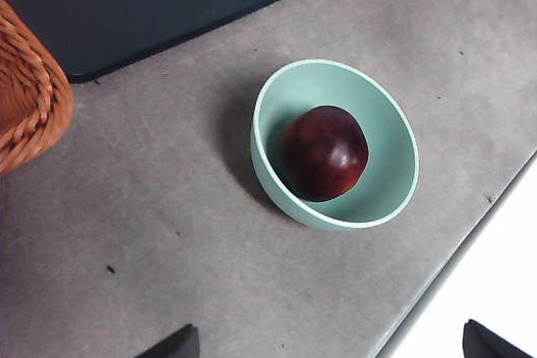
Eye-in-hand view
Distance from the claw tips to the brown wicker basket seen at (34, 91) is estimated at 0.196 m.
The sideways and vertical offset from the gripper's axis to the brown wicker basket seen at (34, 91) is 0.143 m to the left and 0.052 m up.
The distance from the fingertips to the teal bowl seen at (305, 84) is 0.245 m.
